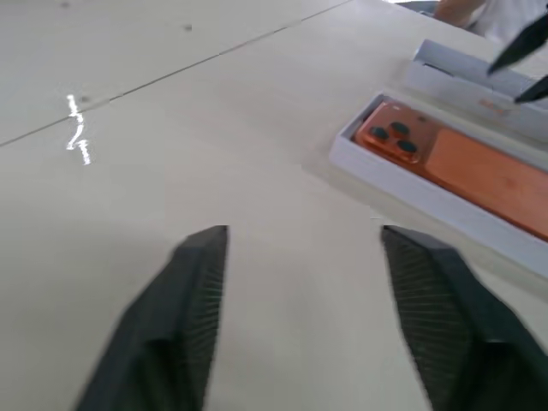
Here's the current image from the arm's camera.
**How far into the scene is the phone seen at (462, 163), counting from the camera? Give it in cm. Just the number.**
21.8

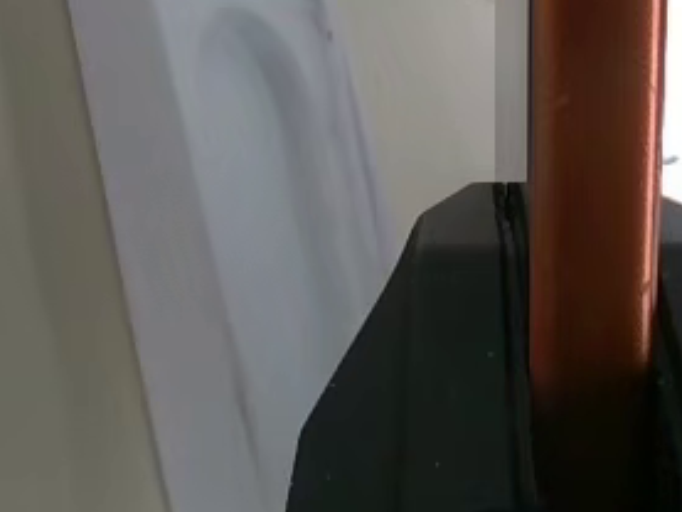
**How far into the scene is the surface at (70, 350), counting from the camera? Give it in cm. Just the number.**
17.9

